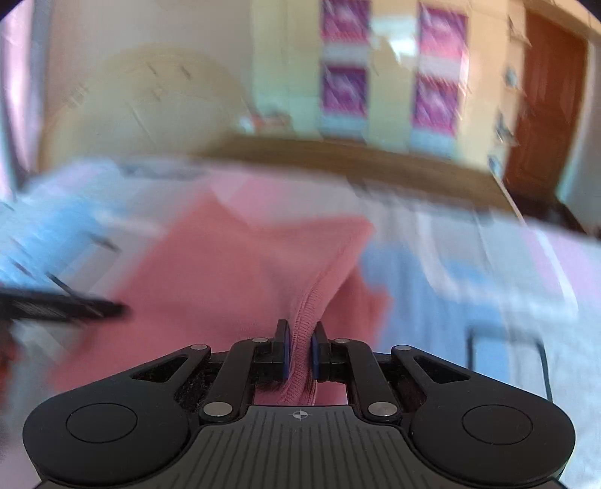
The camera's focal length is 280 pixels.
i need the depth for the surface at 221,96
1.74 m.
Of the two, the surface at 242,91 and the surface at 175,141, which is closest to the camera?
The surface at 175,141.
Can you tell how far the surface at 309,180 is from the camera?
0.46 m.
